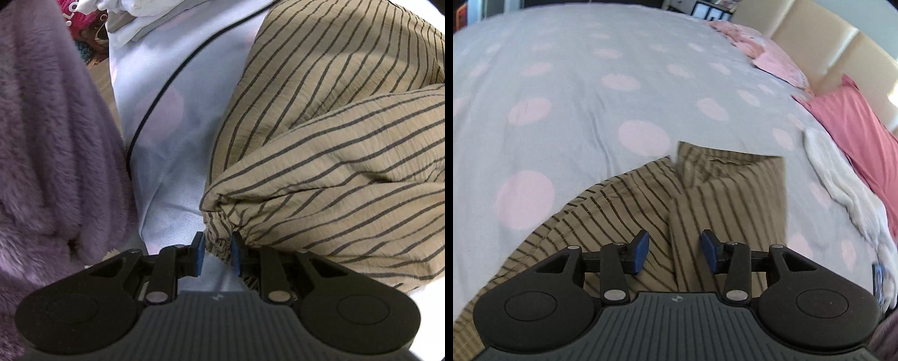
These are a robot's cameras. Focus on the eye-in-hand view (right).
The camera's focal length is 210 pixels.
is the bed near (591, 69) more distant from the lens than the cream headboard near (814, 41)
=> no
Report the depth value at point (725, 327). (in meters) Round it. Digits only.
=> 0.04
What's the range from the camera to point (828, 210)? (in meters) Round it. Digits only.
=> 0.34
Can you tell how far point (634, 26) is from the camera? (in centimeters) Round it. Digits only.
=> 60
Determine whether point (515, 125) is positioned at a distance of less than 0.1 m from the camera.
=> no
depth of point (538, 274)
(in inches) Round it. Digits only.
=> 2
